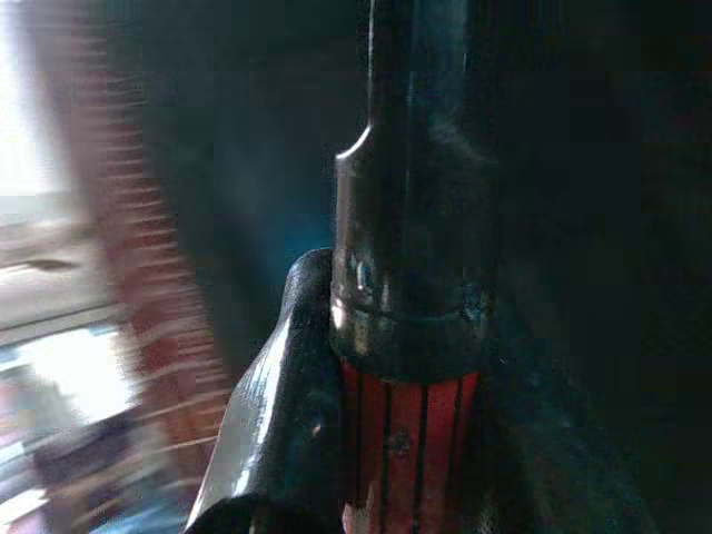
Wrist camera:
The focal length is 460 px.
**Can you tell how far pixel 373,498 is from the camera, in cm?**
6.7 cm from the camera.

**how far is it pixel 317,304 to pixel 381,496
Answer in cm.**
Straight line: 3.0 cm.

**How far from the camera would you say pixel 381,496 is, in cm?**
It's roughly 6.6 cm from the lens.

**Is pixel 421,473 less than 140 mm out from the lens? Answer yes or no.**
Yes.

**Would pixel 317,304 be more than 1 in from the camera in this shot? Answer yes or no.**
Yes.

